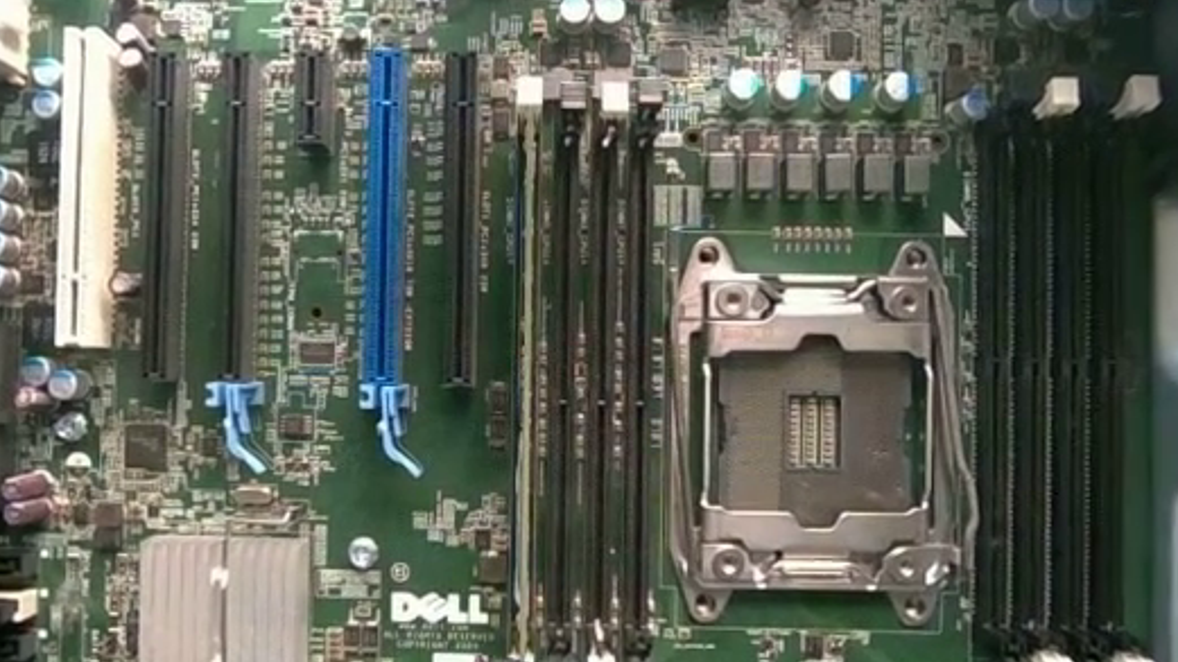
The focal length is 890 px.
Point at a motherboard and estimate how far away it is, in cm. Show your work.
Position in the image: (546, 283)
Opposite edges: (21, 373), (1138, 377)
Size in the image = √((1138 - 21)² + (377 - 373)²) = 1117 px
Physical size ≈ 30.7 cm
Depth = focal length × physical size / size in the image = 890 × 30.7 / 1117 = 24.5 cm
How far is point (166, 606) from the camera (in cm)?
23.8
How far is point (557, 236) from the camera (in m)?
0.248
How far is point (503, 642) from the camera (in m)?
0.247
